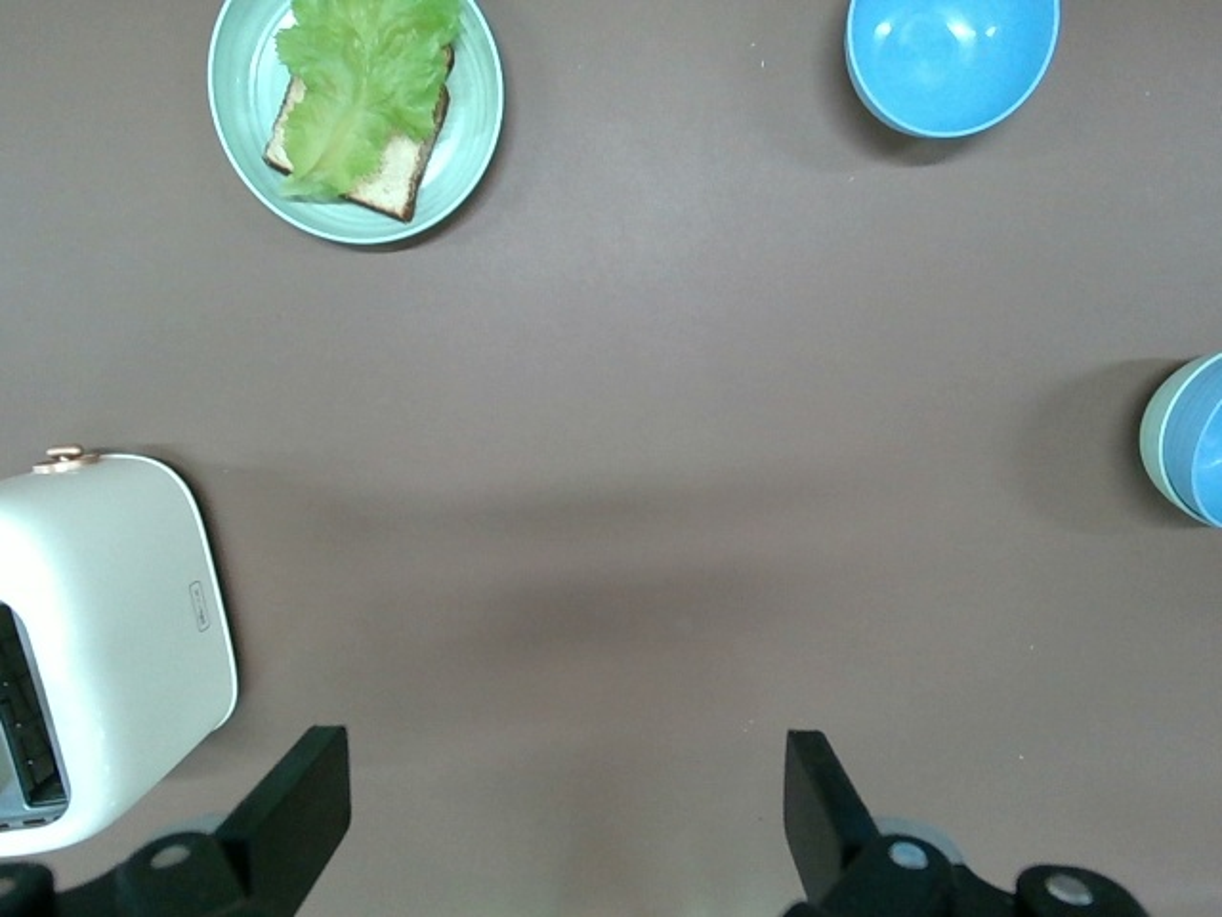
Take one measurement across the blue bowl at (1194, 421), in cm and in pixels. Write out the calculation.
True size ≈ 9.2 cm
Edge pixels: (1192, 377), (1192, 511)
Apparent size = 511 − 377 = 134 px
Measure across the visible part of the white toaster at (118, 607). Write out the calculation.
True size ≈ 24.3 cm
Edge pixels: (118, 455), (118, 816)
Apparent size = 816 − 455 = 361 px
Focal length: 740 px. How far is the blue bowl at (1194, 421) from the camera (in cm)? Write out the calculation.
Distance = focal length × true size / apparent size = 740 × 9.2 / 134 = 50.8 cm
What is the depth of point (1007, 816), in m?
0.62
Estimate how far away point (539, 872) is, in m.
0.63
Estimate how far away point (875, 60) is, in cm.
51.1
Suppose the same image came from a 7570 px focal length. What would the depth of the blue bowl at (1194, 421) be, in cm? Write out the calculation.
Distance = focal length × true size / apparent size = 7570 × 9.2 / 134 = 519.7 cm
